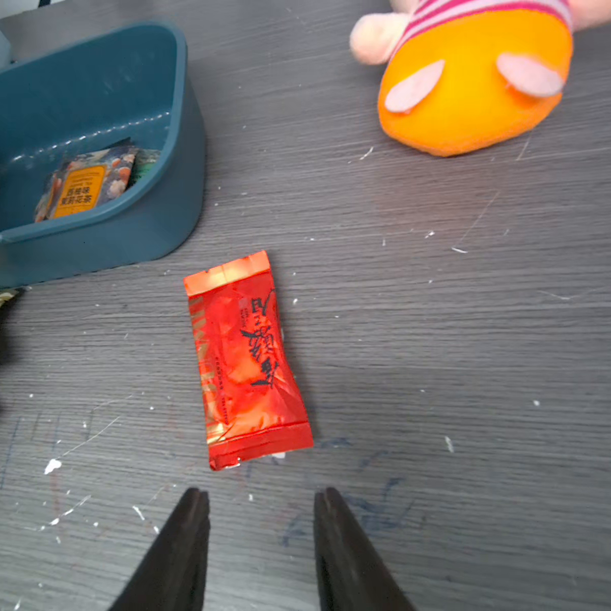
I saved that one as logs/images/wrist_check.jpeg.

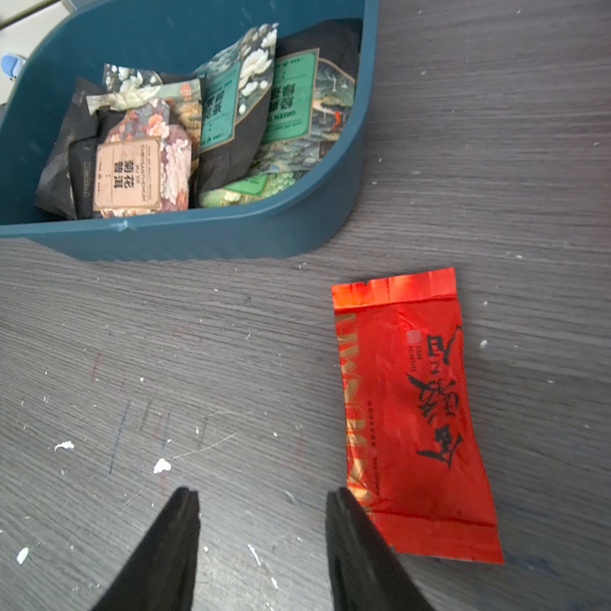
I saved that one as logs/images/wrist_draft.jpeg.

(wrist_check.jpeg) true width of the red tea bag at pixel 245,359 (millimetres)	47
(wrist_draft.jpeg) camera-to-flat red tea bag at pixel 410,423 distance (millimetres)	141
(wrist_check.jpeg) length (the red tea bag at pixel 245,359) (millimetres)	103
